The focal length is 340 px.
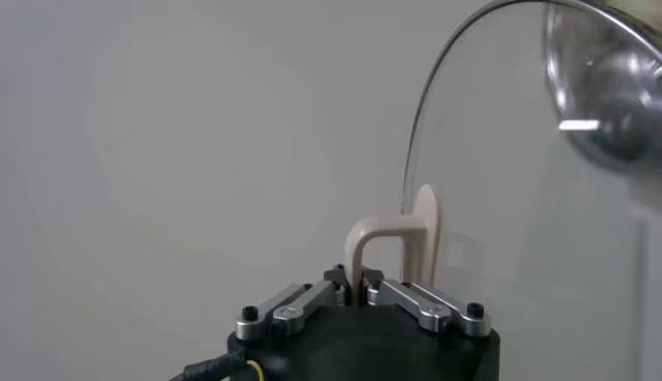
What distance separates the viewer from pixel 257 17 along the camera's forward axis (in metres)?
0.596

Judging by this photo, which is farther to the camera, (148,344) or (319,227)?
(148,344)

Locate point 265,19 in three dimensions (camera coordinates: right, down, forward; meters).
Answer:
(-0.121, -0.305, 0.593)

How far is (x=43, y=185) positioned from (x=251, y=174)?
505 millimetres

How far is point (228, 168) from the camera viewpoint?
64.4 centimetres

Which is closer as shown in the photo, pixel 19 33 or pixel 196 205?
pixel 196 205

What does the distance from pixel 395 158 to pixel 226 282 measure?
0.405 meters

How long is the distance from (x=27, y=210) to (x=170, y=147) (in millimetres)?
408

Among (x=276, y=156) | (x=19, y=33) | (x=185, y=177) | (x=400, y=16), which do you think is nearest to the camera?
(x=400, y=16)

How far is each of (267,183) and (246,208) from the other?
0.213 ft

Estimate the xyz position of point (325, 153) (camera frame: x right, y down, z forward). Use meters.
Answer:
(-0.016, -0.070, 0.595)

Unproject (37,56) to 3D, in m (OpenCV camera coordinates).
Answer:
(-0.630, -0.291, 0.715)

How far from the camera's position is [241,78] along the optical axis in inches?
24.27

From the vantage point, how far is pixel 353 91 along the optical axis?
57.0 centimetres

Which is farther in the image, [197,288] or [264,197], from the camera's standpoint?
[197,288]

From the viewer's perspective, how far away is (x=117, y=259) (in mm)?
720

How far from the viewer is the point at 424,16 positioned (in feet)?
1.737

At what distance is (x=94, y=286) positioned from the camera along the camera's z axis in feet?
2.436

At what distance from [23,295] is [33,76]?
504mm

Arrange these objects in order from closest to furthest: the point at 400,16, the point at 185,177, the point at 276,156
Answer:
the point at 400,16
the point at 276,156
the point at 185,177

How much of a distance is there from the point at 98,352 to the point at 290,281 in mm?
507

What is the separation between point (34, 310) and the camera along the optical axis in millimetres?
790

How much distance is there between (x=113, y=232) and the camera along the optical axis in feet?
2.347
